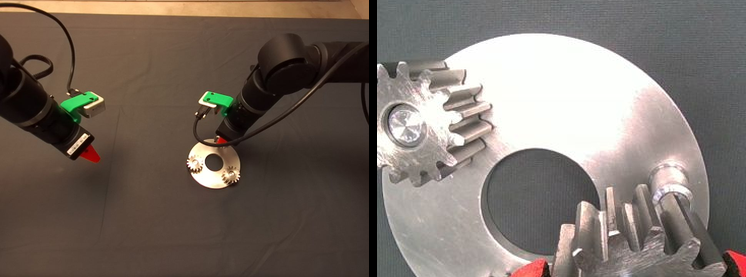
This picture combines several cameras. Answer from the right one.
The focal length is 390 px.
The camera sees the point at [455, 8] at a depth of 15.9 cm.
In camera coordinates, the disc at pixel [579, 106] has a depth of 15.1 cm.
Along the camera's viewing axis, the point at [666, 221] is 9.0 cm out.
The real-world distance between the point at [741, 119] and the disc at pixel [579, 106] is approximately 6.2 cm.
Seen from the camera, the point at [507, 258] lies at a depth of 17.0 cm.
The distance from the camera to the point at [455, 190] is 16.7 cm.
